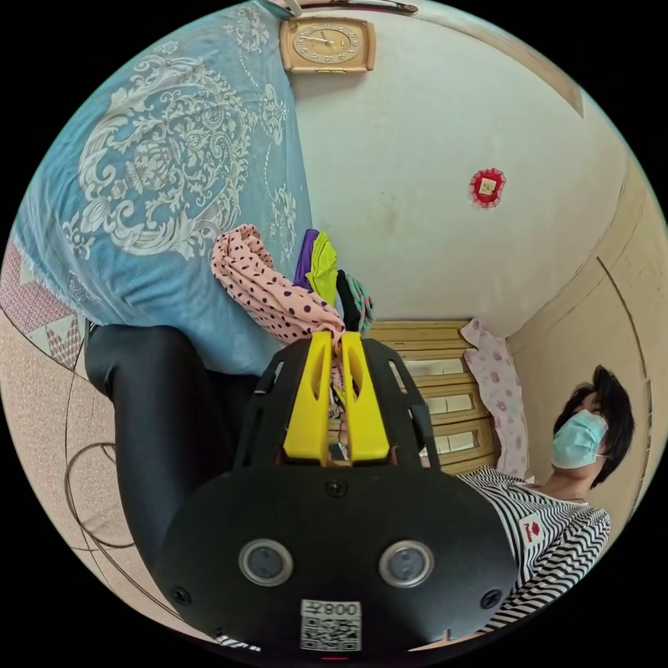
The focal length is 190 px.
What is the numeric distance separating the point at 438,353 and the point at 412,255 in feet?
3.951

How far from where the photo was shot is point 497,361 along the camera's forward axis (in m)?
1.955

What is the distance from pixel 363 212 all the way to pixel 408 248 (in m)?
0.488

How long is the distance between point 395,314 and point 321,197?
160.8cm

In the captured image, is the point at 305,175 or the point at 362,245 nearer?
the point at 305,175

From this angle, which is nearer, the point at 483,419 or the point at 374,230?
the point at 374,230

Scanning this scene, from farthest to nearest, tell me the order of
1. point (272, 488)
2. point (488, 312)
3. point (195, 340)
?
point (488, 312), point (195, 340), point (272, 488)

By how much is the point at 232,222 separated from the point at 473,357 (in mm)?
2559

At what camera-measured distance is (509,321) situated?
7.464 feet

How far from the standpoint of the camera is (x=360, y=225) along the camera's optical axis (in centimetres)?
127.0

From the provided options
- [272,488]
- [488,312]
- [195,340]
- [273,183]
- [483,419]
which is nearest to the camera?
[272,488]

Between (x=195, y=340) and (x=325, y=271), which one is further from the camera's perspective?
(x=325, y=271)

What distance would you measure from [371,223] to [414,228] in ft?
1.082

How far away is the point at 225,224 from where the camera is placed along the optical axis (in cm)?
32.6

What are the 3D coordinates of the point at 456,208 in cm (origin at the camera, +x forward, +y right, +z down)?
(104.6, 85.8, -94.0)

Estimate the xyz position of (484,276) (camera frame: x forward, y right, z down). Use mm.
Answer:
(1590, 1509, -647)

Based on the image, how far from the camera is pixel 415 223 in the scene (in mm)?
1221

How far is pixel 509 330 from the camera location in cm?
251.0

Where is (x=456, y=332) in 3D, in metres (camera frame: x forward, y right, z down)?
(2.197, 1.509, -0.090)

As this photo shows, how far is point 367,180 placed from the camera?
37.93 inches

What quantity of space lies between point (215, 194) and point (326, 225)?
1.158 meters

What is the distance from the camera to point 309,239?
1007 millimetres

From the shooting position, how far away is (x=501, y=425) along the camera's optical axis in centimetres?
150.2
